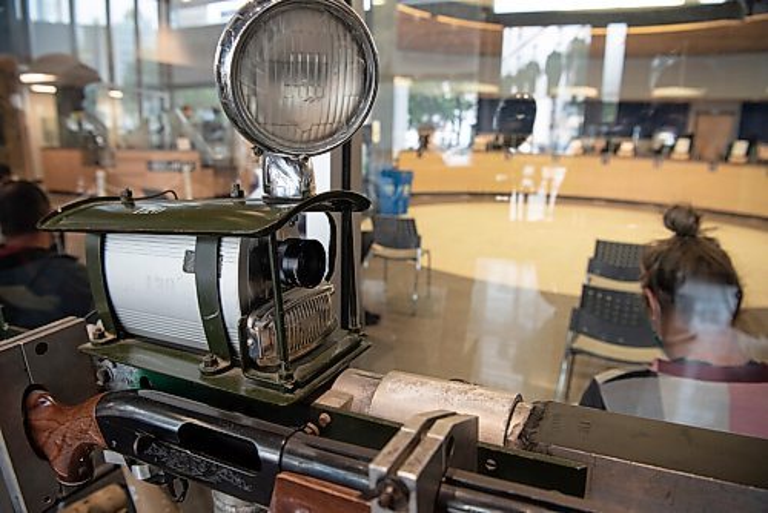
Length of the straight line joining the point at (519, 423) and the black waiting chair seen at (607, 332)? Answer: It comes to 2.166 metres.
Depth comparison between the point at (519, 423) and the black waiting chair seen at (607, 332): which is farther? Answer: Farther: the black waiting chair seen at (607, 332)
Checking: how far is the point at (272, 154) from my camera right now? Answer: Depth: 1.135 metres.
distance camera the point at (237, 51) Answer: Close to 1.057 metres.
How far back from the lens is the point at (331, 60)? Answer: Maybe 1.124 metres.
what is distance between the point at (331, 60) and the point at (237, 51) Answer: Somewhere around 0.142 metres.
